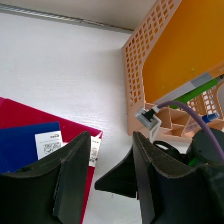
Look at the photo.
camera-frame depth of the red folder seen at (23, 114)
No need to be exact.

38 centimetres

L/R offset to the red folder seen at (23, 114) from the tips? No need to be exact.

19 centimetres left

